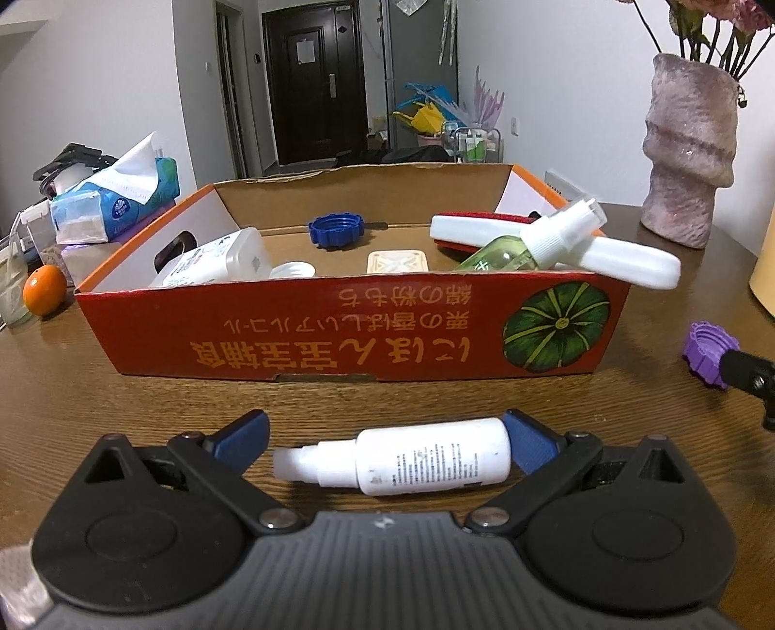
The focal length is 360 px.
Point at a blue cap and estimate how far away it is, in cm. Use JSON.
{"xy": [336, 231], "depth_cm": 32.1}
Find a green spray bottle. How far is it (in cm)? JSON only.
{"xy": [528, 246], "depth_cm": 15.0}
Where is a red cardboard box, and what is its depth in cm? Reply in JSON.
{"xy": [348, 335], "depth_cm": 17.4}
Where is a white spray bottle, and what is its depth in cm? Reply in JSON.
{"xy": [406, 463], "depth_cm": 12.9}
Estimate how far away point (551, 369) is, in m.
0.187
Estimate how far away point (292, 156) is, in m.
4.130
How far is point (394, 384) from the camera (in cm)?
19.5
